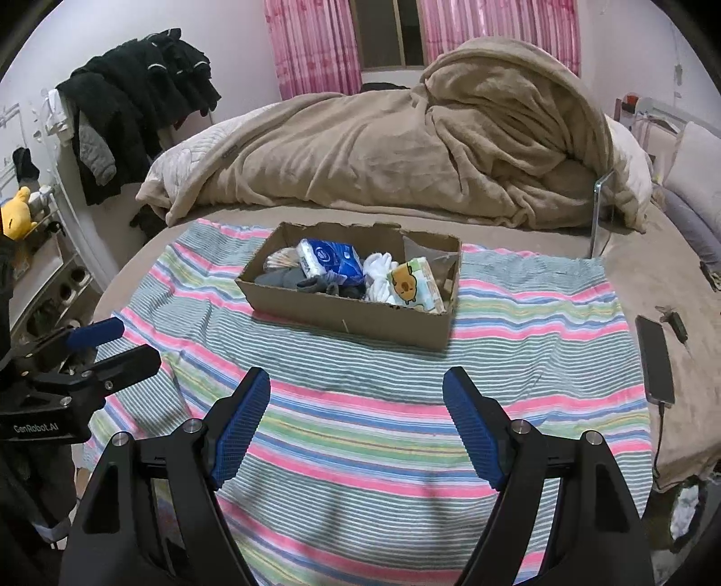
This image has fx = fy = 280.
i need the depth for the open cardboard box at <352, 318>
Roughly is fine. 290 mm
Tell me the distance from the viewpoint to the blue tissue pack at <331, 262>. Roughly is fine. 307 mm
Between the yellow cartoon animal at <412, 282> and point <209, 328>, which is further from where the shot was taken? point <209, 328>
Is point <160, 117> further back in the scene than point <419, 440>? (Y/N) Y
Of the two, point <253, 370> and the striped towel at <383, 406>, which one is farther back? the striped towel at <383, 406>
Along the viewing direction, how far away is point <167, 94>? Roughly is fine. 1009 mm
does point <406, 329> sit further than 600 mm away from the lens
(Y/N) N
